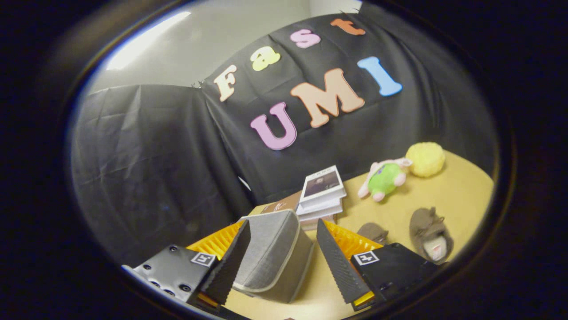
The straight-line distance between the spot at pixel 284,147 and the grey fabric storage box located at 273,256 is 84 cm.
Of the two, the spot at pixel 264,134 and the grey fabric storage box located at 273,256, the farther is the spot at pixel 264,134.
Comparing the spot at pixel 348,225 and the spot at pixel 276,235, the smaller distance from the camera belongs to the spot at pixel 276,235.
The difference in camera distance, the spot at pixel 250,135 minus the spot at pixel 362,209, is 62 cm.
